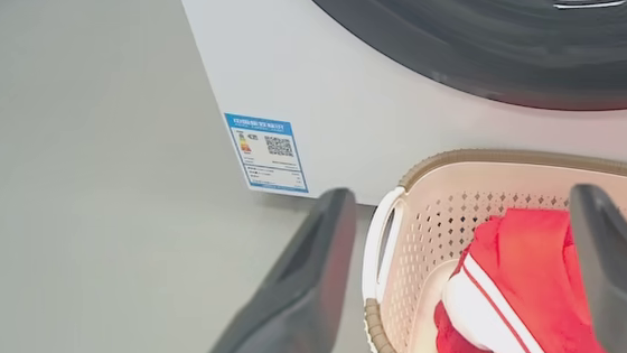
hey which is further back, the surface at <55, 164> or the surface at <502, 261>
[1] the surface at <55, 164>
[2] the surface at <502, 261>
1
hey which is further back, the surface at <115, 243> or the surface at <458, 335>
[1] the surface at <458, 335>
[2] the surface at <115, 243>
2
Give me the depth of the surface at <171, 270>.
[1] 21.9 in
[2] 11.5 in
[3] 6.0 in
1
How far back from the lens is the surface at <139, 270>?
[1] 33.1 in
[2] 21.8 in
2
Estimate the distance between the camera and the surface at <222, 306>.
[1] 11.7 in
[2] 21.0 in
2
